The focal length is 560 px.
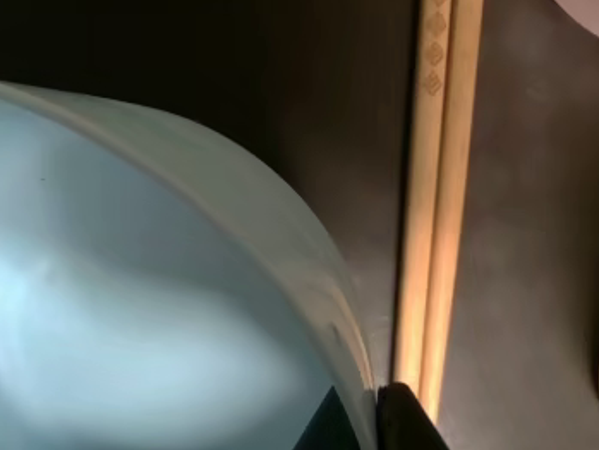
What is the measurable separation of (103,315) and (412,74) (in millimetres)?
97

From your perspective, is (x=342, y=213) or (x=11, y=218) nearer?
(x=11, y=218)

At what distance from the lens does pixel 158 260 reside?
134 mm

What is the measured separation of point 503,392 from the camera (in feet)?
0.530

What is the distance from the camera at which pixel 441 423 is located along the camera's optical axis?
162 mm

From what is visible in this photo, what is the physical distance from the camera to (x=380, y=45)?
0.461 ft

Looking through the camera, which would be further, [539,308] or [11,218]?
[539,308]

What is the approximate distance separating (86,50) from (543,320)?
5.58 inches

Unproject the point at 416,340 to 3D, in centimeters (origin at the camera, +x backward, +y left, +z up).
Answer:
(-15.3, -3.3, -3.2)

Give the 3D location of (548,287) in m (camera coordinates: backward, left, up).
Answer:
(-0.156, -0.073, -0.018)

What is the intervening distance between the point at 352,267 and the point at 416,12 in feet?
0.225

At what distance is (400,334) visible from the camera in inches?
6.03

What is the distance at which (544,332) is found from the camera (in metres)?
0.159

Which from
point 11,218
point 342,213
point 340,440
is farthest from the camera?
point 342,213

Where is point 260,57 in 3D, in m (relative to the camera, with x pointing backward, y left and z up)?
(-0.139, 0.009, 0.041)

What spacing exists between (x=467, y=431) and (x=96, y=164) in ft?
0.413

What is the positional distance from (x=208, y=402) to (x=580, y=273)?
0.361 ft

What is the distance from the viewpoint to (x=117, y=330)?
140mm

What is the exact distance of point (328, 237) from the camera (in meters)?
0.144

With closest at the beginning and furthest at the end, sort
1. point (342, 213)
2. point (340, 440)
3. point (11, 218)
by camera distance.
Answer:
point (340, 440) → point (11, 218) → point (342, 213)

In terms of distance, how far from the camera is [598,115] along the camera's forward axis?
0.484 feet

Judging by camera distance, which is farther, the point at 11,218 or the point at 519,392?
the point at 519,392
